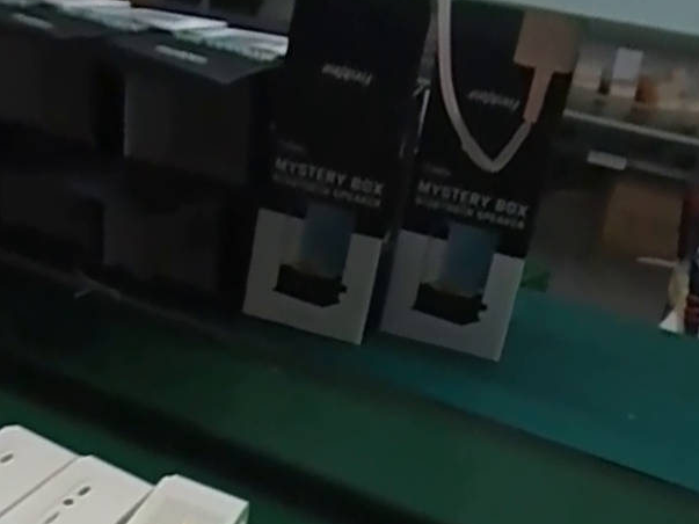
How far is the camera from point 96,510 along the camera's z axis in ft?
1.49

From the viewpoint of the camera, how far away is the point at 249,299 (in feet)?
3.08

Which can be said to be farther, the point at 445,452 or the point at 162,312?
the point at 162,312

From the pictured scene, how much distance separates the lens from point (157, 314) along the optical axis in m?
0.96

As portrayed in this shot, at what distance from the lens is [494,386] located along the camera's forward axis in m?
0.88

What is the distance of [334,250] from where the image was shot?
878 millimetres

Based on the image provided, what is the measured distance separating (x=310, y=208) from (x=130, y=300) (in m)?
0.25

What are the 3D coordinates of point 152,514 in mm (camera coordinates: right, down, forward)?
(-110, 140, 453)

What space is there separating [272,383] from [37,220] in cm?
35.5

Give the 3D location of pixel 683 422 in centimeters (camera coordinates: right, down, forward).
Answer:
(35.9, 17.3, 88.4)

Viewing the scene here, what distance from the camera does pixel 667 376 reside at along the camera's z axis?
1.01m

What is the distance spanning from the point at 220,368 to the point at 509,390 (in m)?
0.31

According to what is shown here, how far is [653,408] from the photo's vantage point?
886 millimetres

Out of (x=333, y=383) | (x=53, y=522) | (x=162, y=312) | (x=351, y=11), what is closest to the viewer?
(x=53, y=522)

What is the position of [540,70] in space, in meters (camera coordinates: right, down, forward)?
(0.106, -0.106, 0.458)

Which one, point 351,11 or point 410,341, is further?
point 410,341

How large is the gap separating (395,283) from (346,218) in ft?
0.41

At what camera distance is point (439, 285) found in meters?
0.93

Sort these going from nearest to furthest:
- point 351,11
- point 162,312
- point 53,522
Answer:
point 53,522 < point 351,11 < point 162,312

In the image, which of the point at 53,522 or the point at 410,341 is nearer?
the point at 53,522

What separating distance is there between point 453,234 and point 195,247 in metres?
0.28

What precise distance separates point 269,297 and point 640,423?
420 millimetres

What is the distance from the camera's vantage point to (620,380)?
0.95 meters
